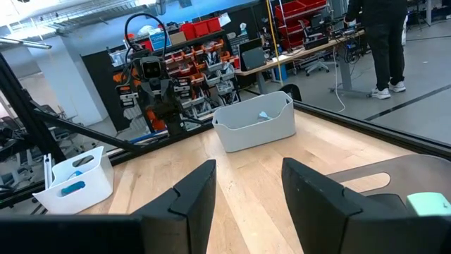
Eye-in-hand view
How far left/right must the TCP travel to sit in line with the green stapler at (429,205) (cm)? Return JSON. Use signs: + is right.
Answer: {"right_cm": 16.8}
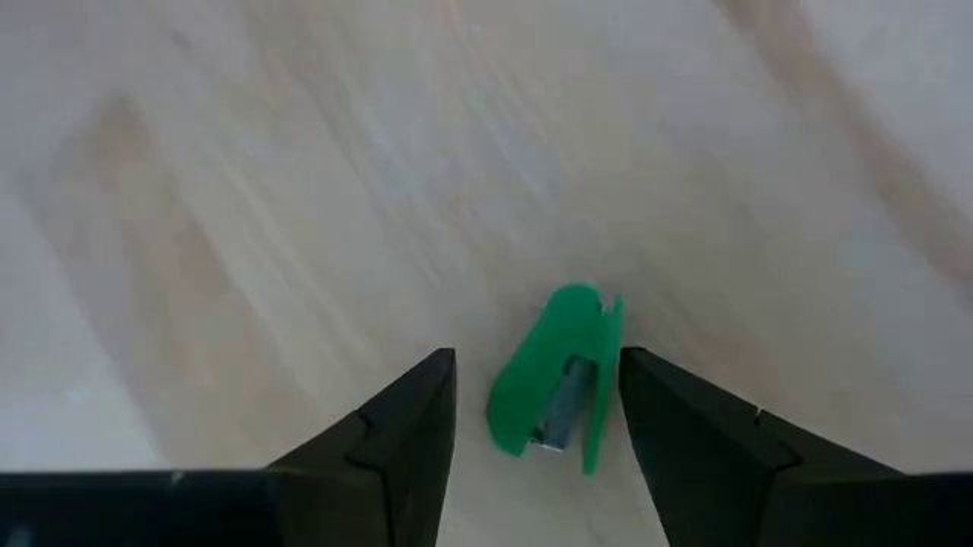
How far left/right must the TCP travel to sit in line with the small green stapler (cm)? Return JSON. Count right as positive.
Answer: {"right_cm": 0.4}
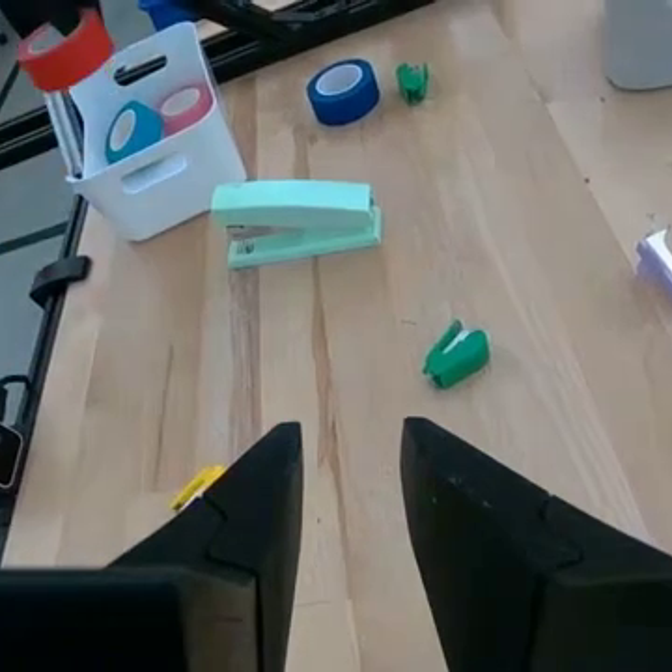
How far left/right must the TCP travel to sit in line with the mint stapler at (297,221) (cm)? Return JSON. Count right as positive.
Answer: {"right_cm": -0.6}
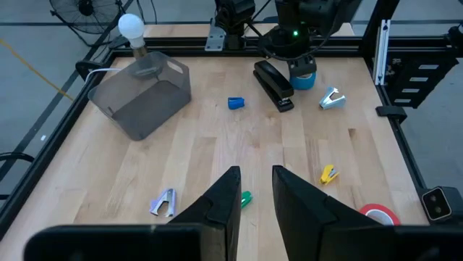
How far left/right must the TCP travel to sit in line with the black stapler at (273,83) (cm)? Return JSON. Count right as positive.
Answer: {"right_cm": 7.9}
